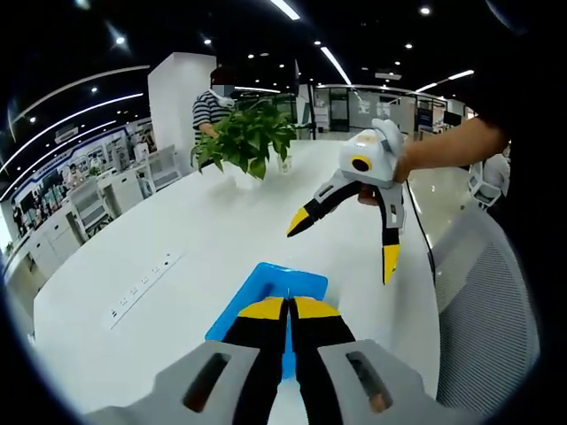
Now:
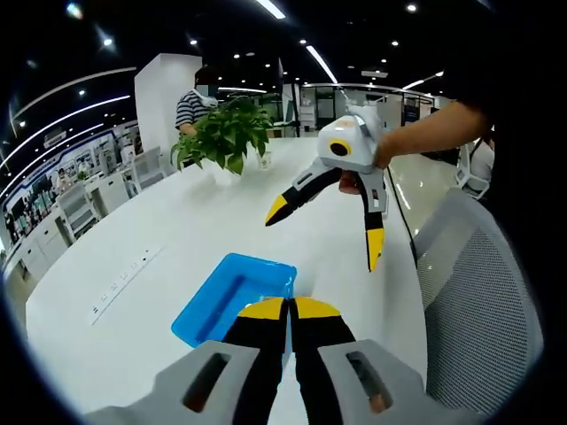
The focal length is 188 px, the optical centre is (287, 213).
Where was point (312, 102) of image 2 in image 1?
[325, 103]
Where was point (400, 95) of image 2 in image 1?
[413, 97]
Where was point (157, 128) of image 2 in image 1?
[171, 126]
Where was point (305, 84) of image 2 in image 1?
[318, 85]
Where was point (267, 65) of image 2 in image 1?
[282, 66]
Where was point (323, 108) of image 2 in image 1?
[337, 109]
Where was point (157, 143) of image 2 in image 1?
[171, 141]
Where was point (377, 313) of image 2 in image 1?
[398, 321]
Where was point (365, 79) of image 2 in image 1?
[379, 81]
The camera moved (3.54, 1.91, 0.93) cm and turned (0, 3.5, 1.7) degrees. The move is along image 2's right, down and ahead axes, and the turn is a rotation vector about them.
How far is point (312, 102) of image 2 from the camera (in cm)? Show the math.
Same point in image 1: (325, 103)
Lens distortion: too large to triangulate
Estimated depth ≈ 534.9 cm
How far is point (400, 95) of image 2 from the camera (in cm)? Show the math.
Same point in image 1: (413, 97)
Lens distortion: too large to triangulate
Estimated depth ≈ 425.4 cm
